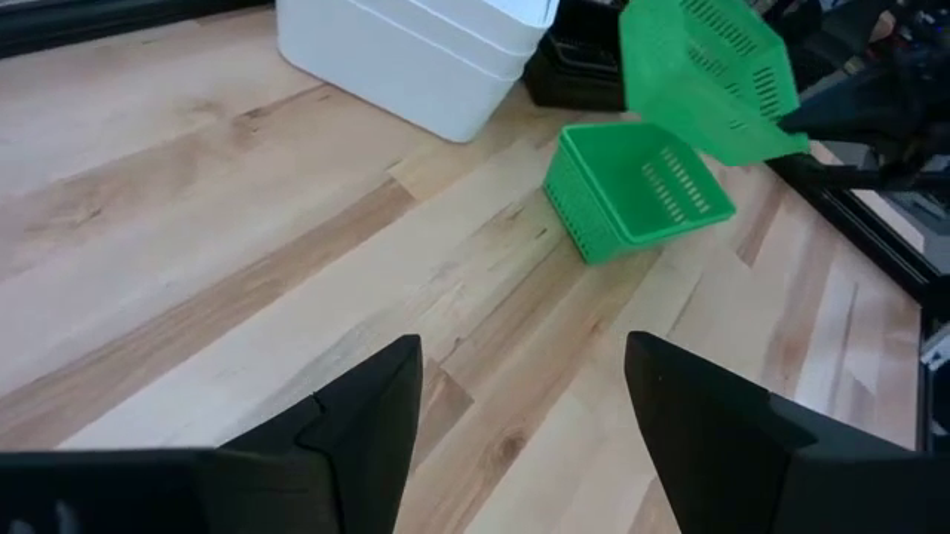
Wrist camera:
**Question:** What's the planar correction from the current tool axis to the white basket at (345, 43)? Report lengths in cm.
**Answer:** The alignment correction needed for the white basket at (345, 43) in the gripper's frame is 11.2 centimeters to the left and 9.4 centimeters up.

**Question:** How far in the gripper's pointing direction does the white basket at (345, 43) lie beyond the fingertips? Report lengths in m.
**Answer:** Ignoring sideways offset, the white basket at (345, 43) is ahead of the fingertips along the approach axis by 0.298 meters.

